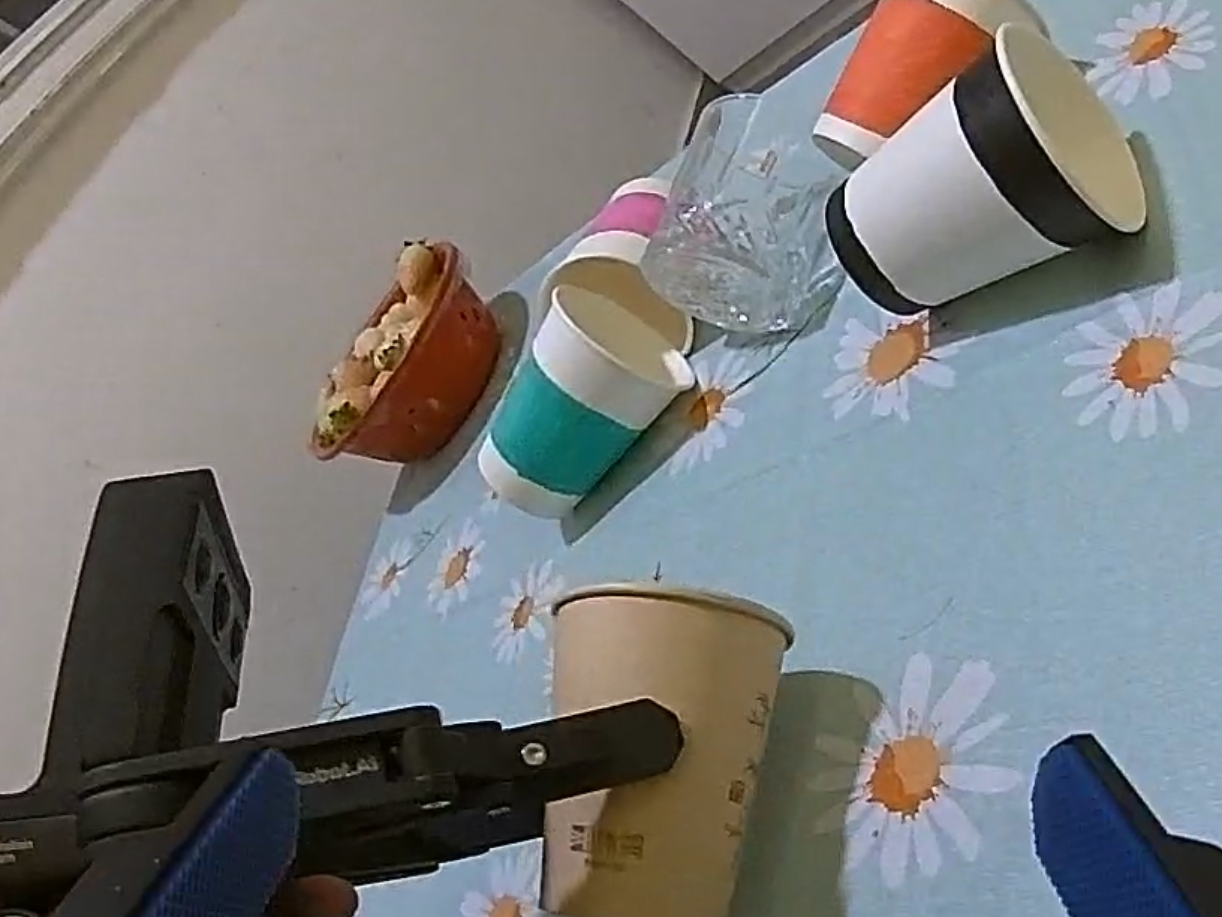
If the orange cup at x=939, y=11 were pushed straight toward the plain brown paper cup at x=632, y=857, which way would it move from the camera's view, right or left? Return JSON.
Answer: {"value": "left"}
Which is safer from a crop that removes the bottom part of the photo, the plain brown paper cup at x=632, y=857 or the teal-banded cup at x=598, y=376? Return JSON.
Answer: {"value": "the teal-banded cup"}
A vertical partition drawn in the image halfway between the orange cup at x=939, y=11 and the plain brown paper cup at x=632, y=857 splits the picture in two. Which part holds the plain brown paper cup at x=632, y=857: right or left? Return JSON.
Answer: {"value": "left"}
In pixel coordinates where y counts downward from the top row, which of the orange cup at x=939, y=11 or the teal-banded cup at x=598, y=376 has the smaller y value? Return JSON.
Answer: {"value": "the orange cup"}
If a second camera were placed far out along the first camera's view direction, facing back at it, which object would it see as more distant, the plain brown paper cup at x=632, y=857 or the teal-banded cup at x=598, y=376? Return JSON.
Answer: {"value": "the plain brown paper cup"}
